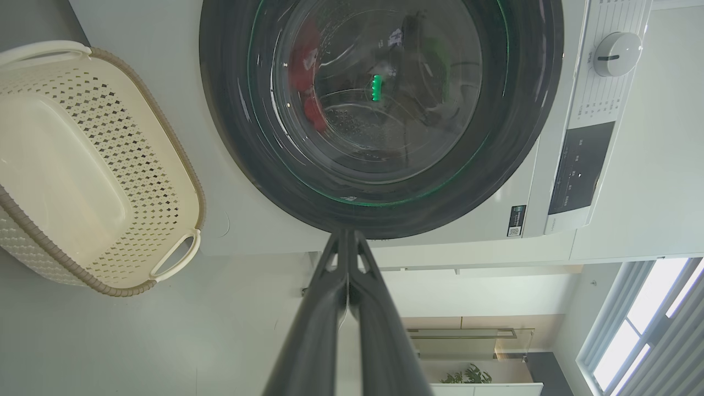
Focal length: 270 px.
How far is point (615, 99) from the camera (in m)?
0.350
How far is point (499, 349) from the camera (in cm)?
410.3
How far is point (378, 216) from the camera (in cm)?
45.5
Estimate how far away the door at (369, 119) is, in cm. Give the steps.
Real size: about 45.9 cm
Edge pixels: (214, 119), (546, 119)
Size in pixels = 546 - 214 = 332 px
Depth = focal length * real size / size in pixels = 270 * 45.9 / 332 = 37.3 cm
